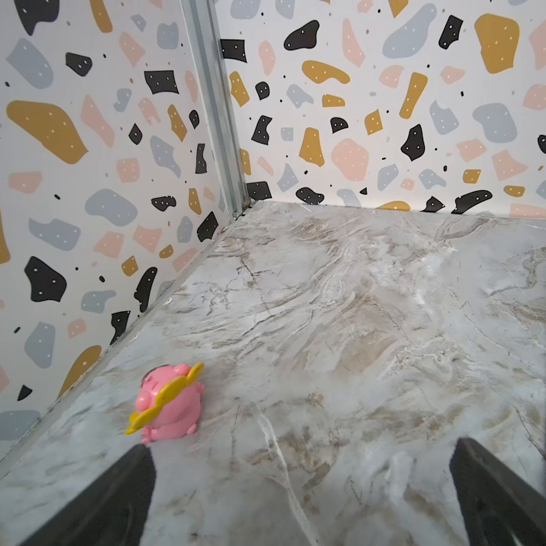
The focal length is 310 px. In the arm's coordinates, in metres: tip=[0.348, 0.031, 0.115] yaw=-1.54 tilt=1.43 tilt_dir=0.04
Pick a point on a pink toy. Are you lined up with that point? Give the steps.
Pink toy: at (166, 414)
Going straight down, the gripper lands: below the picture
Error right in the picture ≈ -0.084 m
Error up in the picture ≈ 0.065 m
Picture right, in the arm's axes = (cos(yaw), sin(yaw)) = (cos(-1.54), sin(-1.54)) = (0.031, -1.000)
Picture up, in the arm's axes = (-sin(yaw), cos(yaw)) = (1.000, 0.031)
Move = error right × picture right + error up × picture up = -0.084 × (0.031, -1.000) + 0.065 × (1.000, 0.031) = (0.062, 0.086) m
Target = tip + move = (0.348, 0.031) + (0.062, 0.086) = (0.410, 0.117) m
Distance to move = √(0.062² + 0.086²) = 0.106 m
Lined up (within 0.02 m)? 0.106 ≥ 0.02, so no
